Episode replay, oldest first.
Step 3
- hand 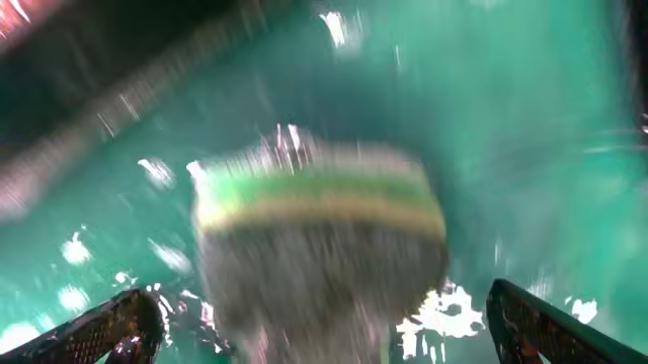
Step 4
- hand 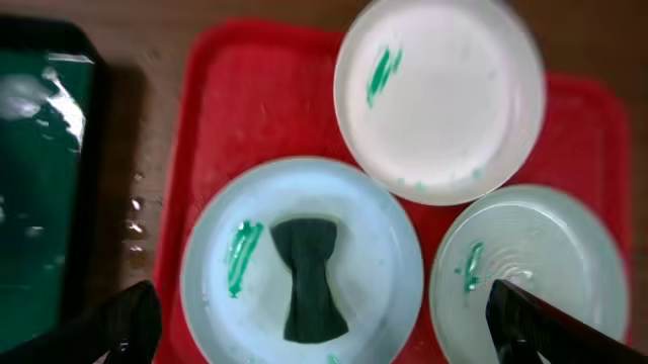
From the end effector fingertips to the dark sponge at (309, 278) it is 5.9 in.
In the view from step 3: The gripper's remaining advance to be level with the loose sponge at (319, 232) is 0.3 in.
